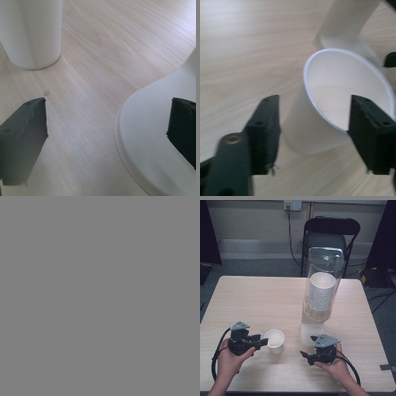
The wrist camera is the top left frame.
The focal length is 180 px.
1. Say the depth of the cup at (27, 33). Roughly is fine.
14 centimetres
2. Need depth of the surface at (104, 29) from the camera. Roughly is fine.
24 centimetres
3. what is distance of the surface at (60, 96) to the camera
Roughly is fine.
16 centimetres
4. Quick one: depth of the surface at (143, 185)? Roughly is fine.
12 centimetres
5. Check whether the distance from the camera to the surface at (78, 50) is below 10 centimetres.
nope
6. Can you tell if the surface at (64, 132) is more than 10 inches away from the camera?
nope
